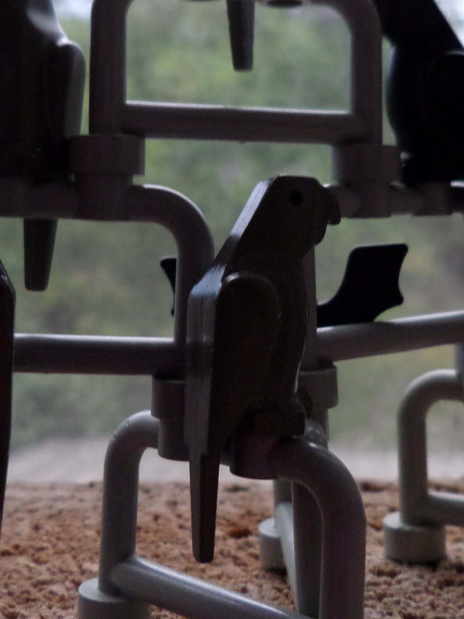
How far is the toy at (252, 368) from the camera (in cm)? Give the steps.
Edges: (274, 177), (211, 559)
Actual size ≈ 3.0 cm
Apparent size = √((274 − 211)² + (559 − 177)²) = 387 px
Focal length ≈ 890 px
Distance = focal length × actual size / apparent size = 890 × 3.0 / 387 = 6.9 cm
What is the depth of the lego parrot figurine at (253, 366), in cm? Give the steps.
Edges: (272, 177), (212, 558)
Actual size ≈ 3.0 cm
Apparent size = √((272 − 212)² + (558 − 177)²) = 386 px
Distance = focal length × actual size / apparent size = 890 × 3.0 / 386 = 6.9 cm
